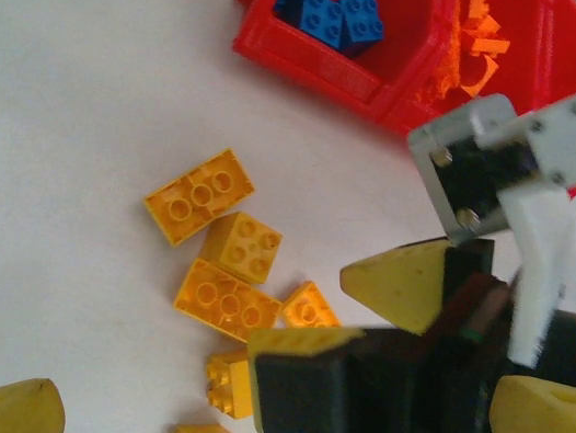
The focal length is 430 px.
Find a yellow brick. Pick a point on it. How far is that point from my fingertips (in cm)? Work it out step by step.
Where the fingertips would meet: at (276, 399), depth ≈ 9.4 cm
Yellow brick: at (186, 204), depth ≈ 24.5 cm
Ahead = object depth - fingertip depth = 24.5 - 9.4 = 15.1 cm
Right of the fingertips ≈ -4.8 cm
Down from the fingertips ≈ -5.5 cm
Distance = √(ahead² + right² + down²) = √(15.1² + (-4.8)² + (-5.5)²) = 16.8 cm
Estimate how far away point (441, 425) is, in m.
0.121
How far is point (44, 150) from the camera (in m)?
0.230
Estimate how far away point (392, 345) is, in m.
0.126
